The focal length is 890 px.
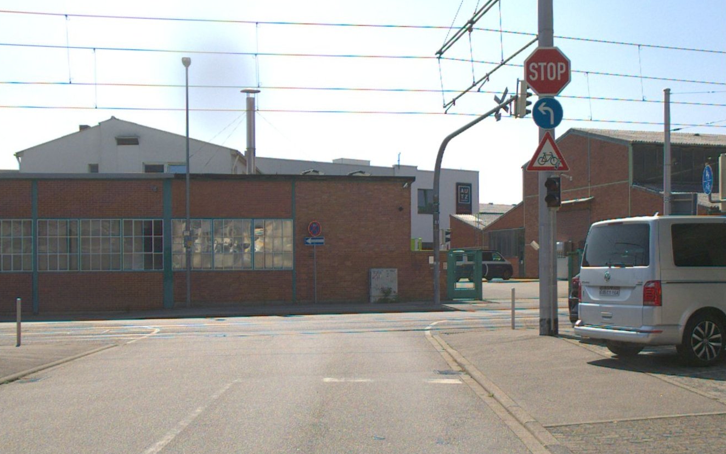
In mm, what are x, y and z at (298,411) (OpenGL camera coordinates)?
(-673, -1832, -9191)

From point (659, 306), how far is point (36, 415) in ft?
24.9

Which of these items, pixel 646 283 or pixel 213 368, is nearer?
pixel 646 283

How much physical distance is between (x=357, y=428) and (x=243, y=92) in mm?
30237

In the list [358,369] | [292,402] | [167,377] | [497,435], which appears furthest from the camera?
[358,369]

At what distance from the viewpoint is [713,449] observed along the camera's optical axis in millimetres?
6830

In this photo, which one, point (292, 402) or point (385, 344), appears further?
point (385, 344)

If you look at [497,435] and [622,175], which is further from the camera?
[622,175]

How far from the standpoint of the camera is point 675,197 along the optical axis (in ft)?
135

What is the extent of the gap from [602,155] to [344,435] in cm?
4565

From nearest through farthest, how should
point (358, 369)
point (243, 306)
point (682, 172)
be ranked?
point (358, 369) → point (243, 306) → point (682, 172)

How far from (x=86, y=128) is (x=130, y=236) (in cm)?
2220

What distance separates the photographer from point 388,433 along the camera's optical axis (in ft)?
26.5

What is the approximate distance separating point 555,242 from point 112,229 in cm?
2974

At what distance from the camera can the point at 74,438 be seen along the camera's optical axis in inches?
308

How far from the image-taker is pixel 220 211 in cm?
3600

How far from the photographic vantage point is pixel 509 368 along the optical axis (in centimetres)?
1255

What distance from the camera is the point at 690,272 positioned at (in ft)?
37.9

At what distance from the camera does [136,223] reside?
117ft

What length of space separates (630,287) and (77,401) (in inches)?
281

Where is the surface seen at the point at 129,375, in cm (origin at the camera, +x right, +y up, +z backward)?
(-337, -204, -1279)

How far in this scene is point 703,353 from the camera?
37.7 ft

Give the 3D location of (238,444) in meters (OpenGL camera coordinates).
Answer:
(-1.05, -1.76, -7.48)
